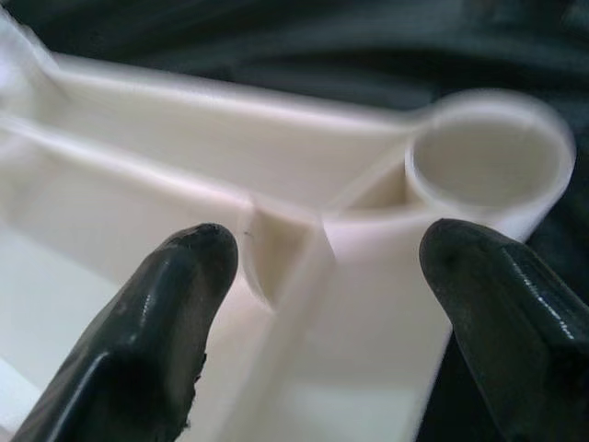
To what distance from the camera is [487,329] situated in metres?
0.07

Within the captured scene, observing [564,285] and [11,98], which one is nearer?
[564,285]

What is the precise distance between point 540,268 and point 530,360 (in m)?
0.02

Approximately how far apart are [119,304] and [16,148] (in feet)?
0.82

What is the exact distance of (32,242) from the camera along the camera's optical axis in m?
0.21

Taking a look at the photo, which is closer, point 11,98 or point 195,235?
point 195,235

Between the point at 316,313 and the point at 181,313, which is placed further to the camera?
the point at 316,313

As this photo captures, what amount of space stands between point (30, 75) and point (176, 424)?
0.967ft

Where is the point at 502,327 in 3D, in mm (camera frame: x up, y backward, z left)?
(-19, -68, -37)

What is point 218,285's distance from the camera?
0.09 meters

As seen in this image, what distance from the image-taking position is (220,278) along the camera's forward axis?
91mm

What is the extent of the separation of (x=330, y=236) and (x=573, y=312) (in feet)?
0.29

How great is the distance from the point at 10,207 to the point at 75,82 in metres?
0.10

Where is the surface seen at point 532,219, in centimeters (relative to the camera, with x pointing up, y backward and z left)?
(0.0, -12.9, -8.2)

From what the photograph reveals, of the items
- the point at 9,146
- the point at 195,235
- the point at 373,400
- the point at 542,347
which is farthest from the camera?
the point at 9,146

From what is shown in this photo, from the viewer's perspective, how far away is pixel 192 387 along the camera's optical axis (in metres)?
0.07

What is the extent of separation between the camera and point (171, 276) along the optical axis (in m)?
0.07

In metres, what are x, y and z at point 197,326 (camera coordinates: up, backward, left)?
(-0.021, -0.074, 0.020)

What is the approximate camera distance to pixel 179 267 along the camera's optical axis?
0.07 metres

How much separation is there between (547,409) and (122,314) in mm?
70

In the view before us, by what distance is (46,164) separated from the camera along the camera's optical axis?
0.24 metres

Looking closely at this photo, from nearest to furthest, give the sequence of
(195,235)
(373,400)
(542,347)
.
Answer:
(542,347)
(195,235)
(373,400)

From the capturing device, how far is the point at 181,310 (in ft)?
0.21
